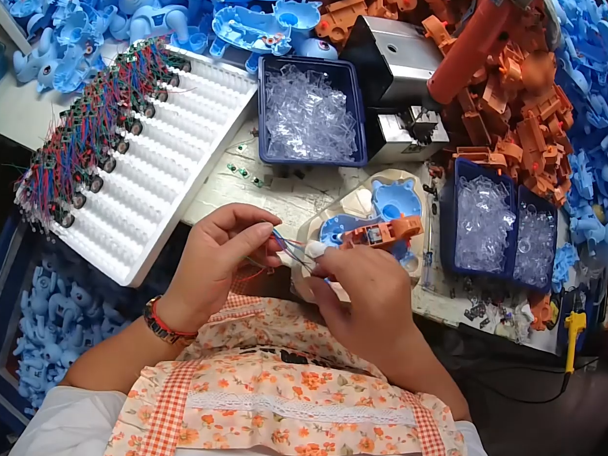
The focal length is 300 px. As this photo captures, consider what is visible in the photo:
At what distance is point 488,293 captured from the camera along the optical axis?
440mm

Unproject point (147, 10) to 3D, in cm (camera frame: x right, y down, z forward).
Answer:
(-25.9, -39.6, 37.5)

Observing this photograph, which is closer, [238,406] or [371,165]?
[238,406]

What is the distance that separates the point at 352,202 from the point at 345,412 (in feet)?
0.797

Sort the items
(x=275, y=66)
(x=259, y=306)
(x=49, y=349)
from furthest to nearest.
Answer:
(x=49, y=349), (x=259, y=306), (x=275, y=66)

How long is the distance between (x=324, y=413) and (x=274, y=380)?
51 millimetres

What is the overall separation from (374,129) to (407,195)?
0.335 ft

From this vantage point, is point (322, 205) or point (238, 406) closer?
point (238, 406)

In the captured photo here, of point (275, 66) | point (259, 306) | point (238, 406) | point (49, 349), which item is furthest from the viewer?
point (49, 349)

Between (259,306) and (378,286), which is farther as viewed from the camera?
(259,306)

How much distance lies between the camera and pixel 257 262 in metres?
0.279

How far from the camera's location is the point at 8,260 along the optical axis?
0.548 m

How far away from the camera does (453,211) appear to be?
0.388 meters

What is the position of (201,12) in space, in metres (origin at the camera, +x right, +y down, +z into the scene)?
(-0.169, -0.399, 0.421)

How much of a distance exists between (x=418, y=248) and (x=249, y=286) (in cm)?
26.1

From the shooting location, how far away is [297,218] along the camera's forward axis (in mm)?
403

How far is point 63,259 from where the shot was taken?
26.00 inches

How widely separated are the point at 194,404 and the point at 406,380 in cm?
20.7

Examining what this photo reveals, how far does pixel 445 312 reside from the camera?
416mm

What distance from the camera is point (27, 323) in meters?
0.584

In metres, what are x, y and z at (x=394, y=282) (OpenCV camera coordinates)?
(0.075, 0.044, 0.234)

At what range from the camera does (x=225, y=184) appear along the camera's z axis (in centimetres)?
39.6

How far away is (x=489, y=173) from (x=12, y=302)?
1303 mm
